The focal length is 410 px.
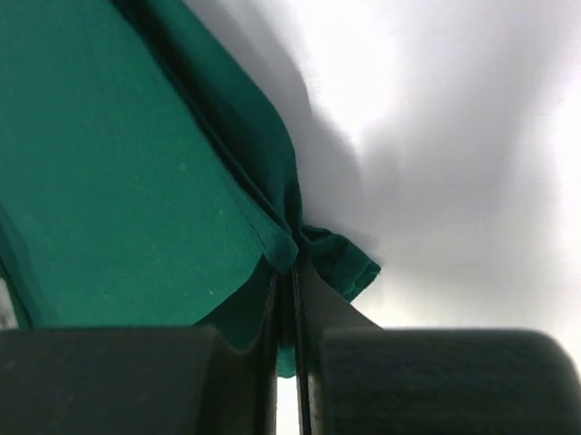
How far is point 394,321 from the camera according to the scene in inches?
6.03

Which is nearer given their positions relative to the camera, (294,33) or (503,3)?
(503,3)

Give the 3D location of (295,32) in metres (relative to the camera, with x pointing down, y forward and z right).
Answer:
(-0.056, 0.120, 0.002)

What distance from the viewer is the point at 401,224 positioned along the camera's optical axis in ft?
0.43

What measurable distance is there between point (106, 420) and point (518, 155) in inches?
4.58

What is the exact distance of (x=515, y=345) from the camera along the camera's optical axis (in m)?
0.03

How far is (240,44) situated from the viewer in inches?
4.97

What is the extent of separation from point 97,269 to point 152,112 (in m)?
0.09

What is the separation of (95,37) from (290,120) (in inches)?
2.72

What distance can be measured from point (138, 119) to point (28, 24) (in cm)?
4.8

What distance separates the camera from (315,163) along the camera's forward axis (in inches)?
5.28

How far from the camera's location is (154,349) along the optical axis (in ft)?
0.11

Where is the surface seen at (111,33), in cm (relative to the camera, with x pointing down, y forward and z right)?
(-5.9, 12.7, -5.7)

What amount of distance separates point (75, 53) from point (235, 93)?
5.7 centimetres

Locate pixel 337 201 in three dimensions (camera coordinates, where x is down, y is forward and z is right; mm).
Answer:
(-6, 137, 16)

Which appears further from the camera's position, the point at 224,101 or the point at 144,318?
the point at 144,318

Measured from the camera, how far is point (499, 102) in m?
0.11

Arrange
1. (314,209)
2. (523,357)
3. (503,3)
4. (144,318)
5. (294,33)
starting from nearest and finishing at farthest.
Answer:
(523,357) → (503,3) → (294,33) → (314,209) → (144,318)

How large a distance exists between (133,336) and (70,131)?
0.14 metres

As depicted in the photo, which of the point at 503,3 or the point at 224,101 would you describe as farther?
the point at 224,101

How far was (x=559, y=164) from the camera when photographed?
108 mm

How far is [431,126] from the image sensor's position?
4.54 inches

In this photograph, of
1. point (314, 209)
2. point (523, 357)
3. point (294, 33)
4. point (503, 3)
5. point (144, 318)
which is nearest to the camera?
point (523, 357)
